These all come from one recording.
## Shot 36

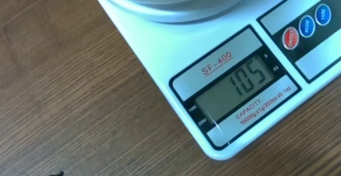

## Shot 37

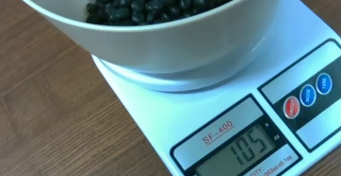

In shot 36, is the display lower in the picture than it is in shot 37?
no

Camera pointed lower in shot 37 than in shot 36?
no

